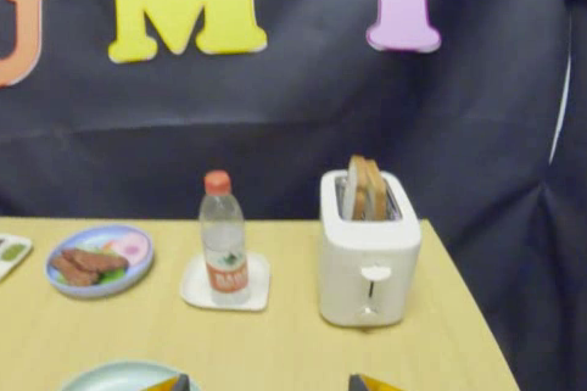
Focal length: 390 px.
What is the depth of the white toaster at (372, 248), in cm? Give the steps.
Physical span ~ 12.2 cm
Edge pixels: (321, 247), (419, 249)
Span in the image = sqrt((419 - 321)**2 + (249 - 247)**2) = 98 px
Distance from the camera = focal length * physical span / span in the image = 390 * 12.2 / 98 = 48.6 cm
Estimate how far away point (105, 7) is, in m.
0.70
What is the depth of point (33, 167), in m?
0.87
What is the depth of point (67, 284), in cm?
59.9
